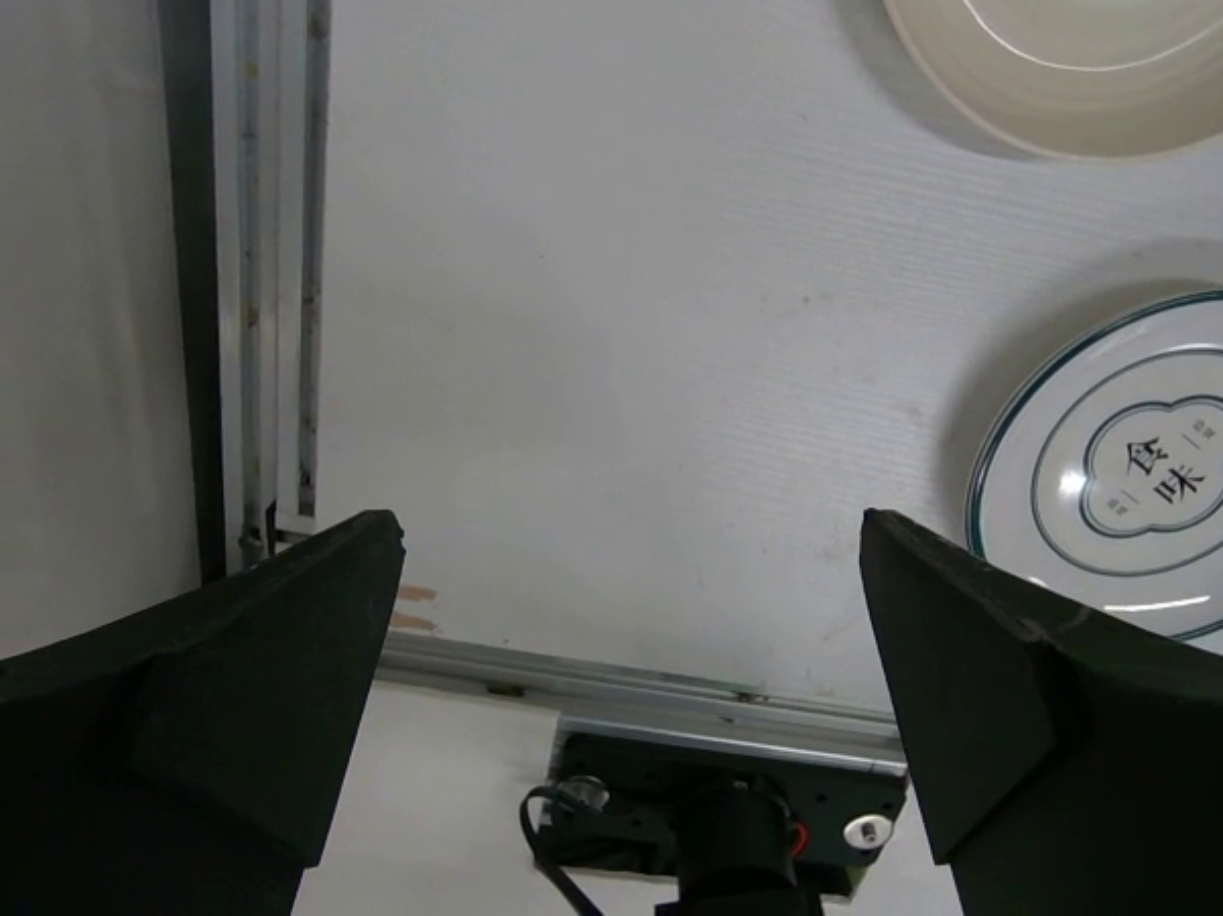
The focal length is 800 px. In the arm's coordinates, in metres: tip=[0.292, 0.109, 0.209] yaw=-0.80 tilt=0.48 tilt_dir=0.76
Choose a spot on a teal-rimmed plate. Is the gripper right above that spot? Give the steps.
Teal-rimmed plate: pixel (1134, 484)
Where the gripper would land: (638, 291)
Offset right in the picture ≈ 0.225 m
Offset up in the picture ≈ -0.089 m
Picture right, in the arm's axes = (cos(yaw), sin(yaw)) = (cos(-0.80), sin(-0.80)) = (0.697, -0.717)
Picture up, in the arm's axes = (-sin(yaw), cos(yaw)) = (0.717, 0.697)
Move = offset right × picture right + offset up × picture up = 0.225 × (0.697, -0.717) + (-0.089) × (0.717, 0.697) = (0.093, -0.223) m
Target = tip + move = (0.292, 0.109) + (0.093, -0.223) = (0.385, -0.114) m
Length of the move = √(0.093² + (-0.223)²) = 0.242 m
Lined up (within 0.02 m)? 0.242 ≥ 0.02, so no
